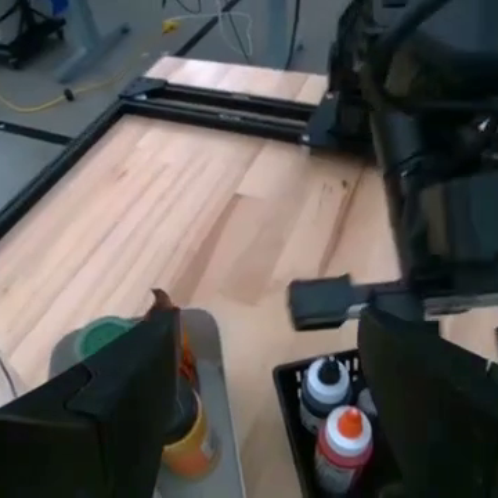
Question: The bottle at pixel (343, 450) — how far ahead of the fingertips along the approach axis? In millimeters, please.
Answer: Close to 122 millimeters.

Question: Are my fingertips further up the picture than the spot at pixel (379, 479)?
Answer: Yes.

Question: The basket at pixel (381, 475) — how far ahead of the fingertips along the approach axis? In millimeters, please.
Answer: Close to 153 millimeters.

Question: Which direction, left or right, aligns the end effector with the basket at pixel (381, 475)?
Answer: Right!

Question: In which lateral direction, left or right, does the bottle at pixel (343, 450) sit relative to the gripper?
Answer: The answer is right.

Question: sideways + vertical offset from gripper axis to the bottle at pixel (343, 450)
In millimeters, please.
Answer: It's 59 millimeters right and 154 millimeters down.

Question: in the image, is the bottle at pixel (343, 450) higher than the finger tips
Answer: No.

